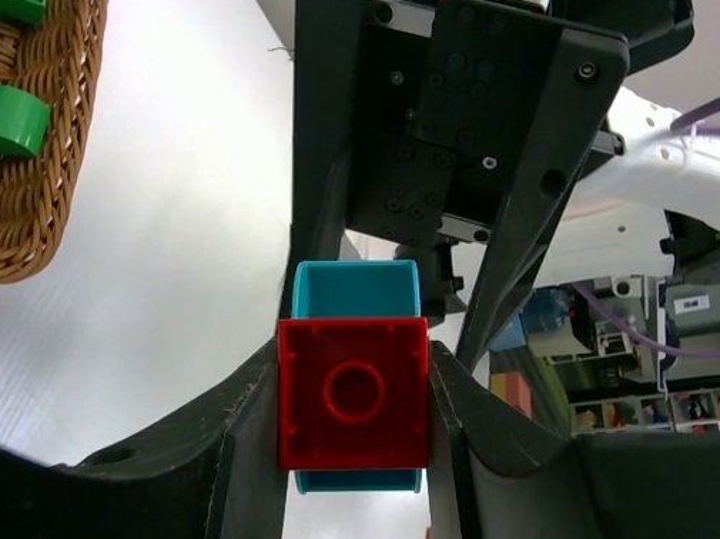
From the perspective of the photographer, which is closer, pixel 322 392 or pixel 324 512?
pixel 322 392

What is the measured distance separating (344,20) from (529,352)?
5241 millimetres

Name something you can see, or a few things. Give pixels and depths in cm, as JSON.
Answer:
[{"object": "red brick", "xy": [352, 391], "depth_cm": 11.9}, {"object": "wicker tray", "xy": [57, 109], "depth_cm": 32.3}]

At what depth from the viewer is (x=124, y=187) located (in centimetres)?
42.1

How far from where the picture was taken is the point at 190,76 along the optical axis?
0.515 metres

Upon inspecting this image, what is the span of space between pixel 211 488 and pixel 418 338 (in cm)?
5.6

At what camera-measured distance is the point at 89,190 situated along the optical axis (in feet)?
1.293

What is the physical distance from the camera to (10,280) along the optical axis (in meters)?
0.272

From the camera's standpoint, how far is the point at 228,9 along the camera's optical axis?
591 mm

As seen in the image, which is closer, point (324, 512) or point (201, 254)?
point (201, 254)

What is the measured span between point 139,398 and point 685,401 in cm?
645.0

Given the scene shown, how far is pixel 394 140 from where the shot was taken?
0.678 feet

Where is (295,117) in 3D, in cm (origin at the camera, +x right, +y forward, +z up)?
(-2.1, 18.7, 5.0)

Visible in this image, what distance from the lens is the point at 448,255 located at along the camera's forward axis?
1.771ft

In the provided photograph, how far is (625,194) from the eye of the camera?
0.367 metres

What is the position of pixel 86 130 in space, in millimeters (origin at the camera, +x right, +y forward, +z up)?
(-157, 327, 80)

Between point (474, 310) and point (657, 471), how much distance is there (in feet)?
0.489

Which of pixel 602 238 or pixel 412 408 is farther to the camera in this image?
pixel 602 238
